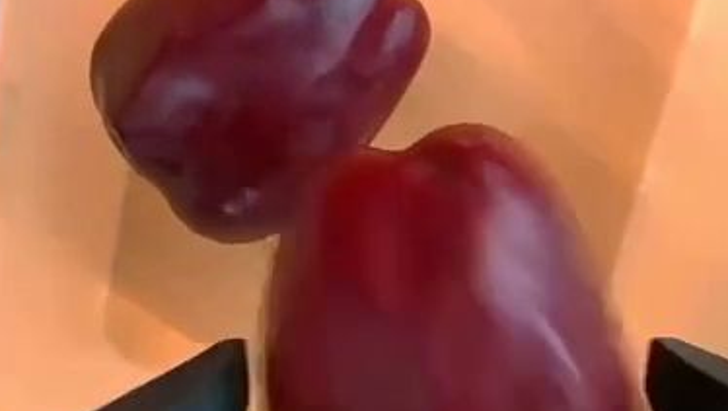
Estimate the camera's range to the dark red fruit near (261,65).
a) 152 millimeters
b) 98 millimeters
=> a
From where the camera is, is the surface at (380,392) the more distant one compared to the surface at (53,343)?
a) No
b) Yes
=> a
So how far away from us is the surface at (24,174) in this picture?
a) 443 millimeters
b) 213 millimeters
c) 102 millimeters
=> b
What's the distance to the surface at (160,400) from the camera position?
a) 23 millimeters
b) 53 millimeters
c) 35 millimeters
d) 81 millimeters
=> d
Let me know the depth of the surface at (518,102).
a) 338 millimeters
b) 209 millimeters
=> b
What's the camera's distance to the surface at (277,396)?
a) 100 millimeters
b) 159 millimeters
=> a
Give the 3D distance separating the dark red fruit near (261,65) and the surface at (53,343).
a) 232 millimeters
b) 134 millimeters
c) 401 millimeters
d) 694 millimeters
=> b
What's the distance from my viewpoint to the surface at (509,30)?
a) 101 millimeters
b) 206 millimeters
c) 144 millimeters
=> b
